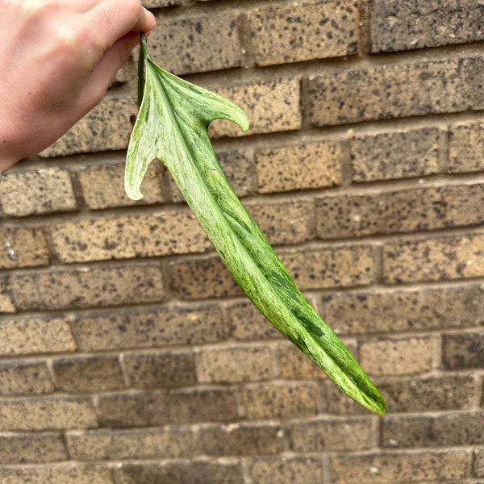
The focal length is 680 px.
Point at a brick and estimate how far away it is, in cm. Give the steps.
Location: (398, 210)
Endpoints: (316, 219), (482, 202)
Size in the image = √((482 - 316)² + (219 - 202)²) = 167 px
Physical size ≈ 21.0 cm
Depth = focal length × physical size / size in the image = 680 × 21.0 / 167 = 85.5 cm
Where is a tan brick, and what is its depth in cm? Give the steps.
Location: (128, 236)
Endpoints: (52, 241), (204, 233)
Size in the image = √((204 - 52)² + (241 - 233)²) = 152 px
Physical size ≈ 19.6 cm
Depth = focal length × physical size / size in the image = 680 × 19.6 / 152 = 87.7 cm
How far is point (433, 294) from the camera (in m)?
0.89
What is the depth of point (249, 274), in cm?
59.5
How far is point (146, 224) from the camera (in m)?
0.87
